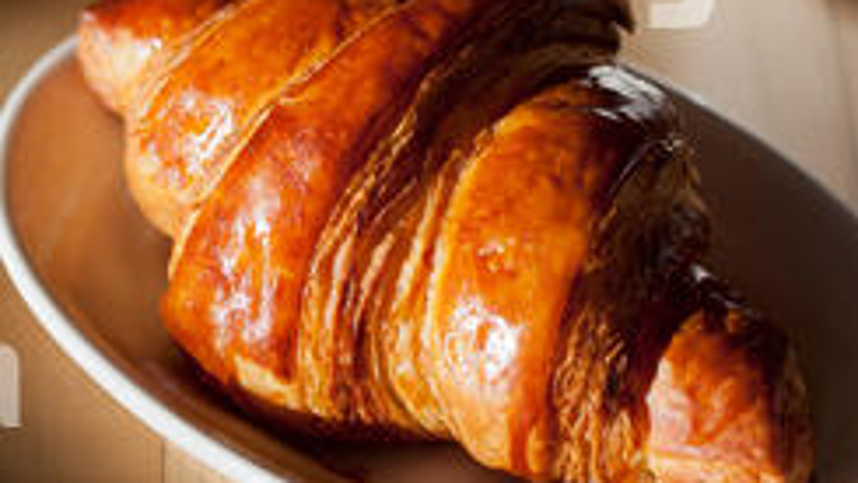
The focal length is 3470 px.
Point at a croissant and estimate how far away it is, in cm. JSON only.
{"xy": [450, 232], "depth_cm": 63.5}
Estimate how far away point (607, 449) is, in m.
0.630
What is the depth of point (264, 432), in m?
0.642
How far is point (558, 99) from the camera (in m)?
0.646
